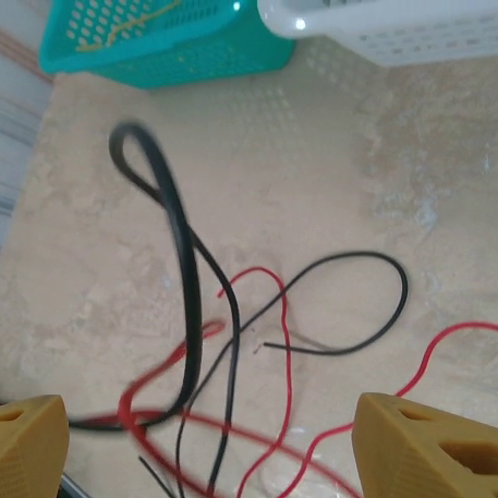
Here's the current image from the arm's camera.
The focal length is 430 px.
**Question:** Want the white basket @ (490,27) farther from the image centre? Push it from which side, left or right?
**Answer:** left

**Question:** Using clock directions with 12 straight ahead, is the white basket @ (490,27) nearer 9 o'clock or 3 o'clock for someone behind the camera facing the same way?
**Answer:** 3 o'clock

**Question:** Which direction, right or left, would a camera pan that heads toward the teal basket @ (147,44)?
**Answer:** left

